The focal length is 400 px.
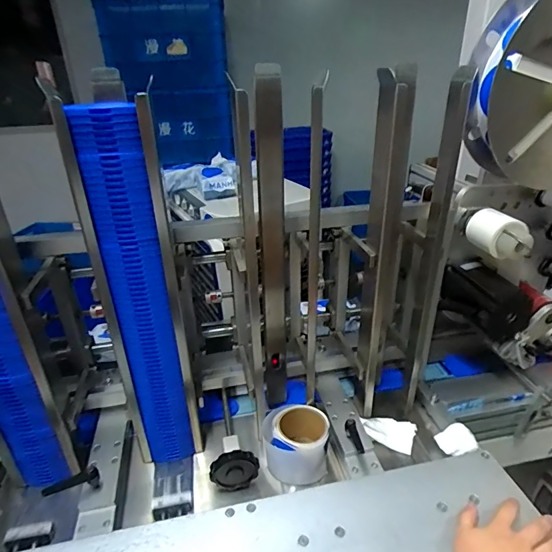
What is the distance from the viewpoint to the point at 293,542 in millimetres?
512

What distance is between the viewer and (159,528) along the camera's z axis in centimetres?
53.0

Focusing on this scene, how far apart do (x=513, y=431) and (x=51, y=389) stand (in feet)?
2.971

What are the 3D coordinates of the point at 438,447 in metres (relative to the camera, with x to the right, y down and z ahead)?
(0.273, 0.289, 0.666)

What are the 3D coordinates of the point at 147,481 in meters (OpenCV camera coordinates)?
(-0.212, 0.338, 0.651)

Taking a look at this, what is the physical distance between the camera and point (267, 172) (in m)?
0.584

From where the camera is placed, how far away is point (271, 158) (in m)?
0.576

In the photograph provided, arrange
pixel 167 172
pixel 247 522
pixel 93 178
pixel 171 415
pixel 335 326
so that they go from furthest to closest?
pixel 167 172, pixel 335 326, pixel 171 415, pixel 247 522, pixel 93 178

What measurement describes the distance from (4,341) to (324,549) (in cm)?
50.8

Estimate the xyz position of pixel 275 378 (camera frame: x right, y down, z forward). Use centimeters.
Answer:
(-0.2, 21.0, 81.0)

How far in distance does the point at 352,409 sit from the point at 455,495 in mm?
204

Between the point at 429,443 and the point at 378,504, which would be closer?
the point at 378,504

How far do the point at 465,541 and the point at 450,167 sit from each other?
48.4cm

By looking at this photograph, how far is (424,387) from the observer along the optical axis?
2.524 feet

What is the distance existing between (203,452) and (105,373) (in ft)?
0.799

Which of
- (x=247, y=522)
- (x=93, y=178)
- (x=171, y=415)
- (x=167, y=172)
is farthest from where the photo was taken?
(x=167, y=172)

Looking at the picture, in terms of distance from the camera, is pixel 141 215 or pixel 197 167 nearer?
pixel 141 215

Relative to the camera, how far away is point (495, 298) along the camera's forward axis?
0.725 metres

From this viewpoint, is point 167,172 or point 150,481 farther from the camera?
point 167,172

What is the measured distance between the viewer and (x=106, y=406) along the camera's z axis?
71.4 cm

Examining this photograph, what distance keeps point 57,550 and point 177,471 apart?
0.637 feet

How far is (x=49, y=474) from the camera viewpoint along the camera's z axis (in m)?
0.635

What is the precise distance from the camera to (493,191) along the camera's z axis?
76.4 centimetres
